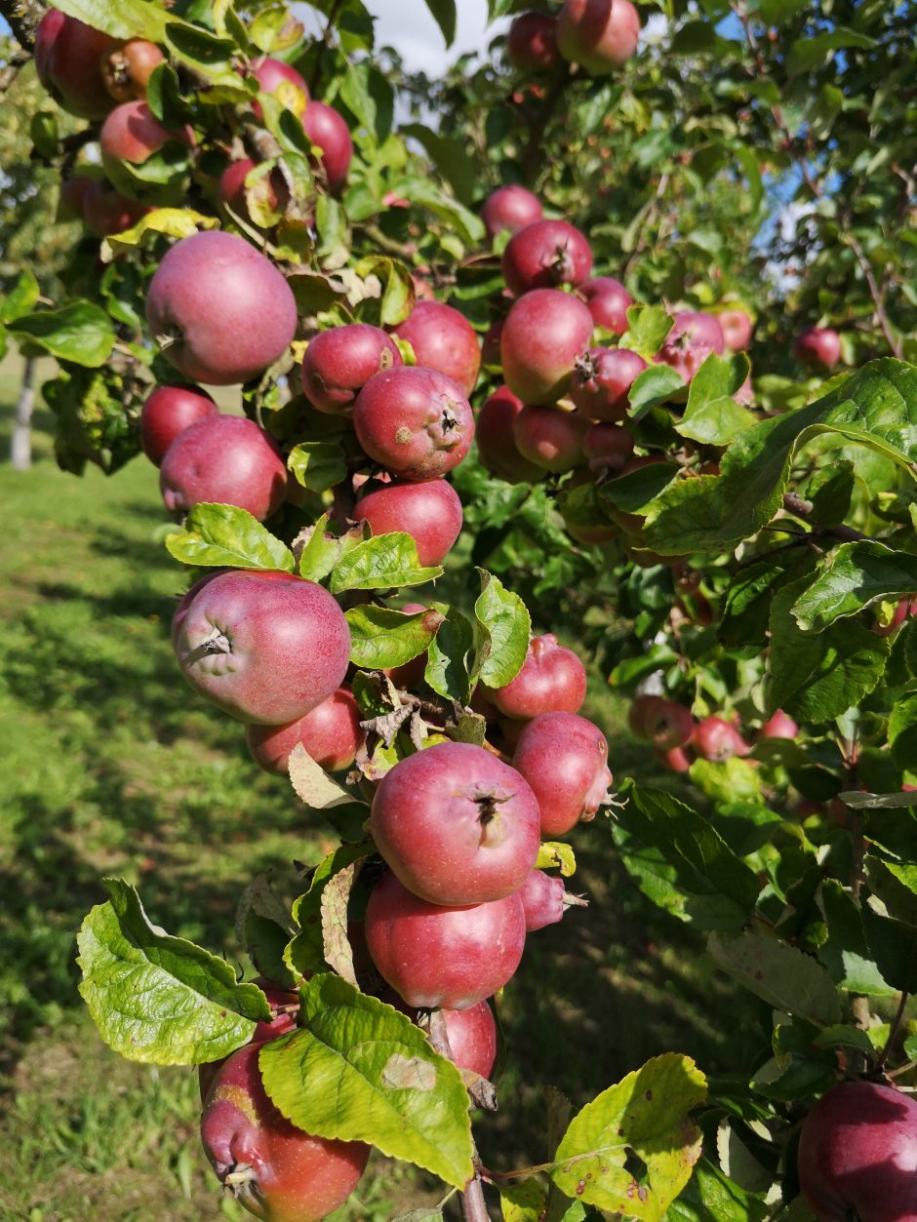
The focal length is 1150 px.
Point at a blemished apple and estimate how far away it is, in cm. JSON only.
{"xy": [261, 644], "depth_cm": 41.5}
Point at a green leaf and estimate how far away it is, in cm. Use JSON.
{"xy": [371, 1081], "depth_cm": 37.5}
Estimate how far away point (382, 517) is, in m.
0.485
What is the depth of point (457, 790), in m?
0.381
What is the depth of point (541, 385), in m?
0.576
